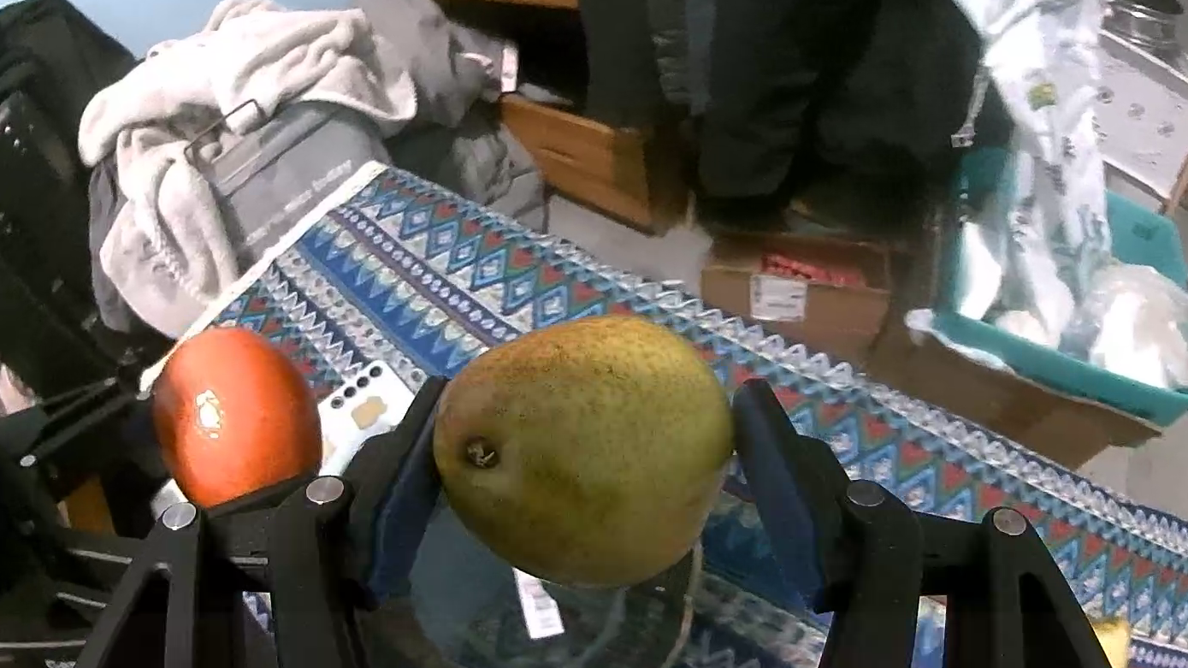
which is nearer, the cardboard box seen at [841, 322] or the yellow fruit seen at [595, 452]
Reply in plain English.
The yellow fruit.
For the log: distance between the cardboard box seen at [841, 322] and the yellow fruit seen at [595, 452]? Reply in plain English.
~26.4 inches
